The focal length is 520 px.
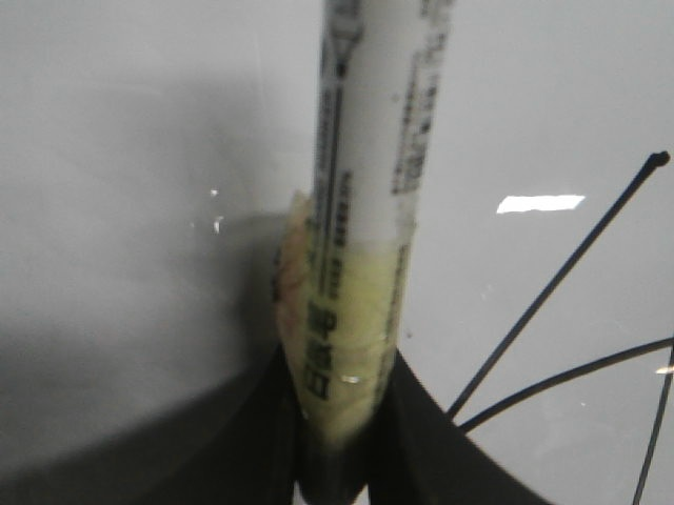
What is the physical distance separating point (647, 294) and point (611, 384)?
0.030 m

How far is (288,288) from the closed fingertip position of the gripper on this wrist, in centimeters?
2.6

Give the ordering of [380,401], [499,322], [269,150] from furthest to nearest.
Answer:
[499,322] → [269,150] → [380,401]

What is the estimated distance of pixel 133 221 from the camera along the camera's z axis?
0.339 feet

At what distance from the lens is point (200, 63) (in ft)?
0.334

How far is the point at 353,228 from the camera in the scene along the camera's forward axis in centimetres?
7.6

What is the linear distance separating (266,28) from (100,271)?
5.9 centimetres

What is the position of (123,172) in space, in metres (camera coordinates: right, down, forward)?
(-0.041, -0.012, 0.101)

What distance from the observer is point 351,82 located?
67mm

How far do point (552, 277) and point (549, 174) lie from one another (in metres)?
0.029

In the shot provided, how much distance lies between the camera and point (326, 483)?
0.323 feet

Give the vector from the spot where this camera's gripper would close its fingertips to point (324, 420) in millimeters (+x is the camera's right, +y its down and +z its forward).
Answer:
(-2, 1, -22)

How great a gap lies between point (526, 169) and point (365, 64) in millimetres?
81

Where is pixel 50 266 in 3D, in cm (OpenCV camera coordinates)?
(-5.5, 0.7, 10.0)

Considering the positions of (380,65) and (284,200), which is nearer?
(380,65)

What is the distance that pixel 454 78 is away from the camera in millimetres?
122

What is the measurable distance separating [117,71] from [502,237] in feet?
0.320

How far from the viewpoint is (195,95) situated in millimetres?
103

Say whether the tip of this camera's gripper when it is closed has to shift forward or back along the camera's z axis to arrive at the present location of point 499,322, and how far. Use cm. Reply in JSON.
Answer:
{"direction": "forward", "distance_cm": 2.5}

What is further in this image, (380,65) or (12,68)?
(12,68)

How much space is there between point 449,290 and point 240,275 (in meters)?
0.054

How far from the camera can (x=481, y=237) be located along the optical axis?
133 mm

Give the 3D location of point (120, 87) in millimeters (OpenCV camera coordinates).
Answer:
(-40, -27, 98)

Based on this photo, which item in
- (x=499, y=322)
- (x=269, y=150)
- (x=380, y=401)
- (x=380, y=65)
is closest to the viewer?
(x=380, y=65)

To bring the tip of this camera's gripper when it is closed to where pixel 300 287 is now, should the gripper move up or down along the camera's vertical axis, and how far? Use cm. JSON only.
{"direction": "up", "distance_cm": 2.2}

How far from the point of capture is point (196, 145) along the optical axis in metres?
0.105

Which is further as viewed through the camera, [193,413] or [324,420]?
[193,413]
